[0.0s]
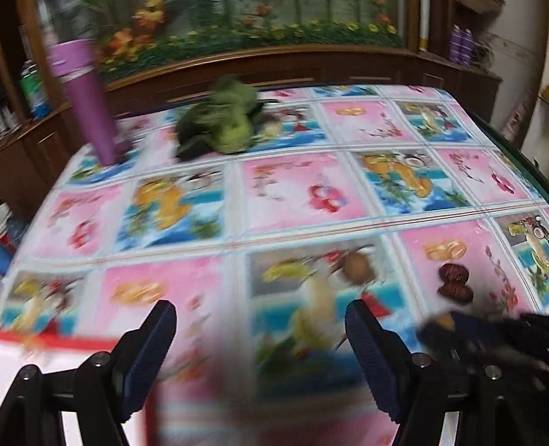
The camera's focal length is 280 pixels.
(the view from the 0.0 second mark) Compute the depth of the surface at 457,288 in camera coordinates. about 187 millimeters
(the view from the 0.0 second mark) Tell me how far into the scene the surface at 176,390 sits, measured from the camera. about 152 millimeters
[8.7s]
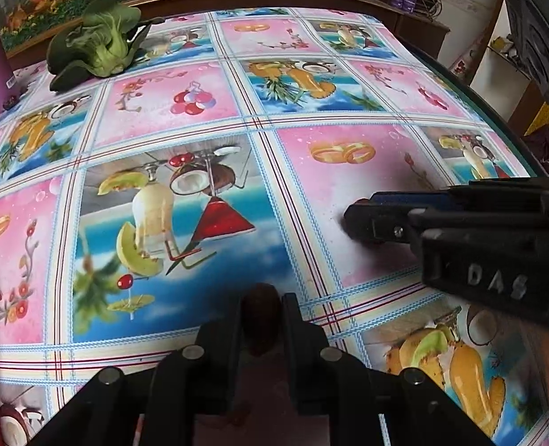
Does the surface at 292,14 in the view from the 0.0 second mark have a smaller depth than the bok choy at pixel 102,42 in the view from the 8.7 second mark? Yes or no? no
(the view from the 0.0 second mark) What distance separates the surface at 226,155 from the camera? about 347 millimeters
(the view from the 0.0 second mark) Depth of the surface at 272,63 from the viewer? about 1004 millimeters
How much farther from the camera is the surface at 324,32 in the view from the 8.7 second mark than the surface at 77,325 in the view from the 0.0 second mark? 162 millimeters
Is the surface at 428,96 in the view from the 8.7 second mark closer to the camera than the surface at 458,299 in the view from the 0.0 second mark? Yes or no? no
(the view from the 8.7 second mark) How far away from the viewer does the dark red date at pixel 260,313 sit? about 107 millimeters
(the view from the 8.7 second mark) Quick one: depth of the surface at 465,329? about 120 millimeters
